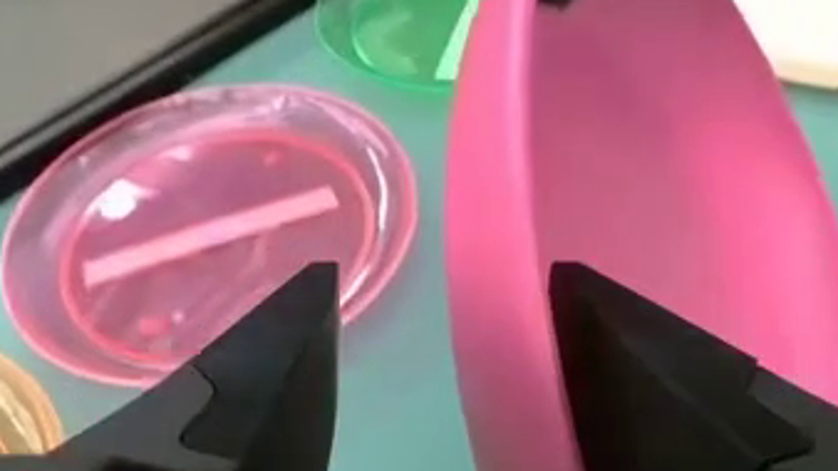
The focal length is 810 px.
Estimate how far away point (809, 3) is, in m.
0.374
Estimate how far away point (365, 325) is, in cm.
26.6
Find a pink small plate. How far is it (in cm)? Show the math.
Location: (236, 184)
Endpoints: (4, 288), (408, 162)
Apparent size = √((408 − 4)² + (288 − 162)²) = 423 px
Real size ≈ 15.5 cm
Depth = focal length × real size ÷ apparent size = 810 × 15.5 ÷ 423 = 29.7 cm
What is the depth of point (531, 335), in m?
0.087
